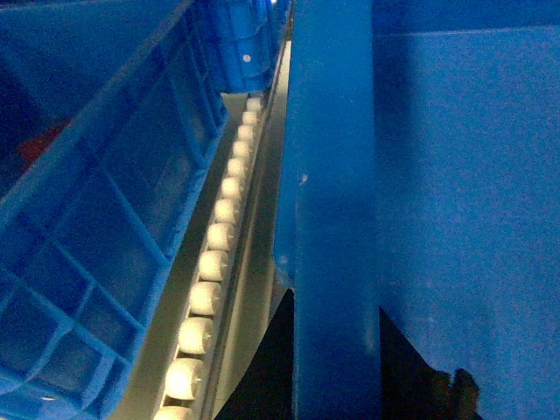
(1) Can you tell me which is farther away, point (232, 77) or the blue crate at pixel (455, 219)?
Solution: point (232, 77)
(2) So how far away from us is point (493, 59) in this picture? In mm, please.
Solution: 261 mm
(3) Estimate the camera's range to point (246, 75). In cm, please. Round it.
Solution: 49 cm
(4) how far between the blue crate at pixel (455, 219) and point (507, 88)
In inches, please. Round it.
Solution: 4 in
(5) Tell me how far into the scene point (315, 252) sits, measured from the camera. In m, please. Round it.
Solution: 0.07 m
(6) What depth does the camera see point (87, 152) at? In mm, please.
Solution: 223 mm
